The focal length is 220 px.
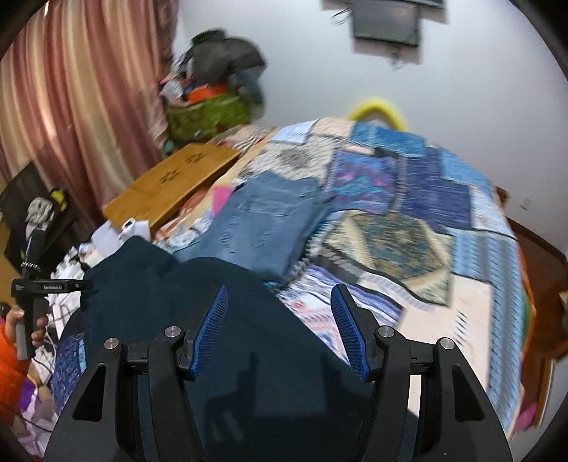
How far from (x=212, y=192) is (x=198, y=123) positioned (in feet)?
3.774

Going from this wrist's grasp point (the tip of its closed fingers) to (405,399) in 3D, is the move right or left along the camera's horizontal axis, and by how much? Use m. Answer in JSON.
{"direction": "right", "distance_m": 0.035}

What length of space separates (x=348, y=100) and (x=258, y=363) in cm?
150.8

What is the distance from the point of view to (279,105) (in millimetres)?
1488

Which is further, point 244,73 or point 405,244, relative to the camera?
point 244,73

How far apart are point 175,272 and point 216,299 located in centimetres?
23.5

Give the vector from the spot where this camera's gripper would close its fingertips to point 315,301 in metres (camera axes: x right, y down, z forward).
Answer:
(0.049, 0.051, 0.151)

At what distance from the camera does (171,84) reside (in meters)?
1.354

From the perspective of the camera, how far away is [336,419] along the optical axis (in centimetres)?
14.2

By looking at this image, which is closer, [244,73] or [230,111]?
[244,73]

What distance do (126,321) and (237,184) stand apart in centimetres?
42.7

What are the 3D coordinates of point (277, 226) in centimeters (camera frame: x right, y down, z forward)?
(0.0, -1.5, 38.0)

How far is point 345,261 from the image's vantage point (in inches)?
13.07

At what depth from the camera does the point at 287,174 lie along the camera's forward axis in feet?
1.924

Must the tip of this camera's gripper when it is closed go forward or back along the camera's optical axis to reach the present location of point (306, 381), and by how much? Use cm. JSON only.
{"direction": "forward", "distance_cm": 4.5}

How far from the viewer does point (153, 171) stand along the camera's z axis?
77.9 centimetres

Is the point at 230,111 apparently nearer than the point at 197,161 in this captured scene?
No

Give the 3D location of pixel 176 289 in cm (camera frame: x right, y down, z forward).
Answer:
(-13.3, 7.1, 26.3)

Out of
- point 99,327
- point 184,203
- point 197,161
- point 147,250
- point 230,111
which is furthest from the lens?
point 230,111

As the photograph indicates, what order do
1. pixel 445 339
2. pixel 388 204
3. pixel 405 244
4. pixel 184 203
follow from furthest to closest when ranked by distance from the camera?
1. pixel 184 203
2. pixel 388 204
3. pixel 405 244
4. pixel 445 339

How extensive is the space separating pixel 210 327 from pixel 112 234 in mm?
834

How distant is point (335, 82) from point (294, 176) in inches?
41.82

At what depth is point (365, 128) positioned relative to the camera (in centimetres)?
63.2

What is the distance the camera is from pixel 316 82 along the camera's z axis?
121.5 cm

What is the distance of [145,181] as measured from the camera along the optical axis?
2.384 feet

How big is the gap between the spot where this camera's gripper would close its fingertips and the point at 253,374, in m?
0.111

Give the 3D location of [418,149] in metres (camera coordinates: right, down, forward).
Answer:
(0.434, -0.265, 0.540)
